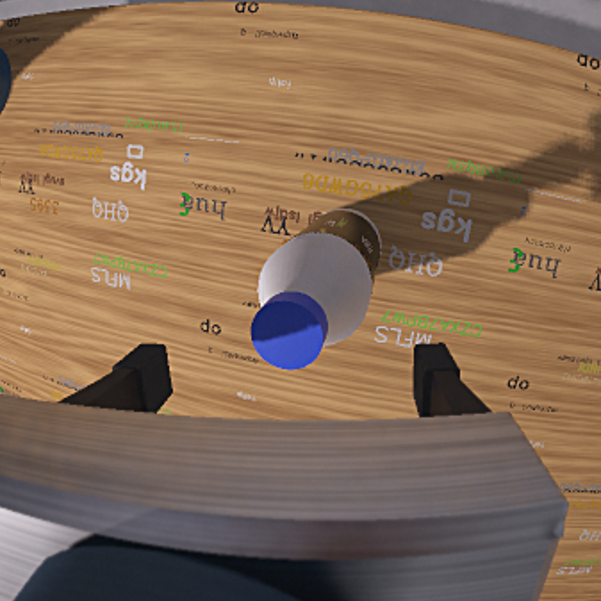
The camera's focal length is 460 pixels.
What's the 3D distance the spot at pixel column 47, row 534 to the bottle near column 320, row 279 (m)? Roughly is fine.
0.17 meters

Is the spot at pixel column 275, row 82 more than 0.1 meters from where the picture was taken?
yes

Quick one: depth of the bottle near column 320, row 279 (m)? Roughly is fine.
0.21 meters

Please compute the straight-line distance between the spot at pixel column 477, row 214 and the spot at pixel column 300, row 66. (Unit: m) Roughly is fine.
0.18 meters

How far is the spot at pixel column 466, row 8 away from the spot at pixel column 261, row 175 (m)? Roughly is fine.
0.85 meters

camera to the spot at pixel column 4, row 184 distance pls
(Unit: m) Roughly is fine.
0.41 meters

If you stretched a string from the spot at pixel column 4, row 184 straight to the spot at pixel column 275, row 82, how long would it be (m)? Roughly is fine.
0.32 meters

